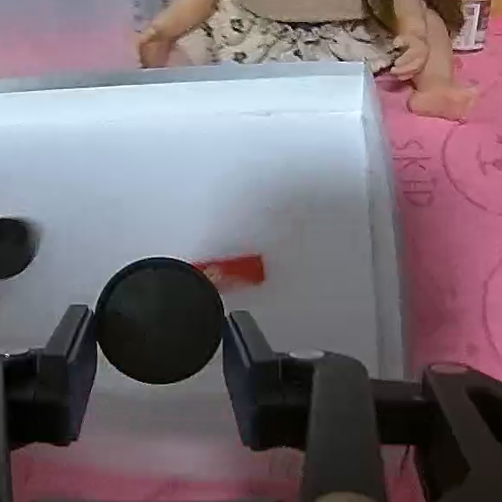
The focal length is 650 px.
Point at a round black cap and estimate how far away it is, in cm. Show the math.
Position in the image: (159, 320)
Opposite edges: (159, 257), (159, 385)
Size in the image = 385 - 257 = 128 px
True size ~ 2.9 cm
Distance = focal length * true size / size in the image = 650 * 2.9 / 128 = 14.7 cm
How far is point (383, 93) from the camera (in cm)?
38.0
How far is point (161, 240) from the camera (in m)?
0.309
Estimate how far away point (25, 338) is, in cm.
27.4
